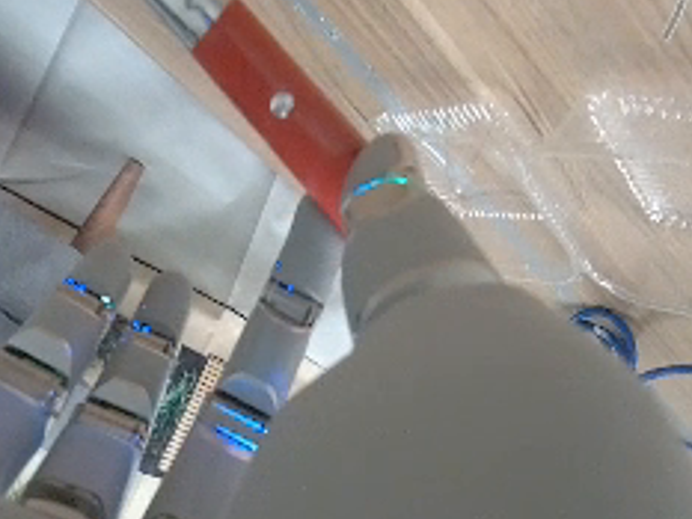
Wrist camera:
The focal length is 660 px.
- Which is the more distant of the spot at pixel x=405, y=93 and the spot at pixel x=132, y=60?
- the spot at pixel x=132, y=60
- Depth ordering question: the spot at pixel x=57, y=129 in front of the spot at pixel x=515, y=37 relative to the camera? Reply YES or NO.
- NO
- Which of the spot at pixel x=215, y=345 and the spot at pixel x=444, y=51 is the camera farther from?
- the spot at pixel x=215, y=345
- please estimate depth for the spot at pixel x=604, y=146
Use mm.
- approximately 384 mm
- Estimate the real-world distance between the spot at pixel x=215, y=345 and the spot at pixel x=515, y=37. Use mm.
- approximately 435 mm
